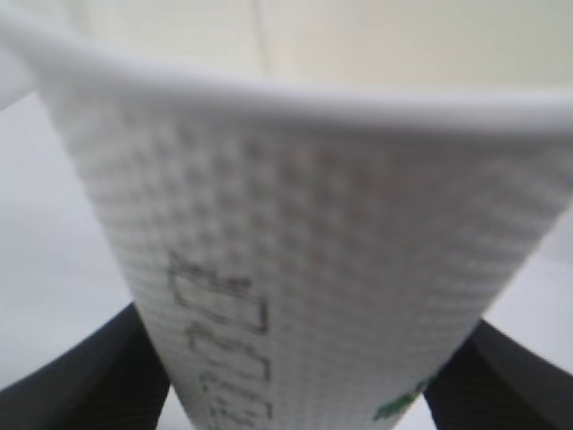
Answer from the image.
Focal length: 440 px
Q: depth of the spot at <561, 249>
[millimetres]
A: 329mm.
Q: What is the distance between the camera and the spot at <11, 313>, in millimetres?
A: Around 273mm.
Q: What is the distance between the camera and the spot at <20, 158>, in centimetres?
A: The camera is 40.8cm from the spot at <20, 158>.
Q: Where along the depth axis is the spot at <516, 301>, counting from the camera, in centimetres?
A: About 28.9cm from the camera.
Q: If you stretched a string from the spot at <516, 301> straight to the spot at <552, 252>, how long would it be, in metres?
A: Estimated: 0.065m.
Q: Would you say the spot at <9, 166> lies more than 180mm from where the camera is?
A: yes
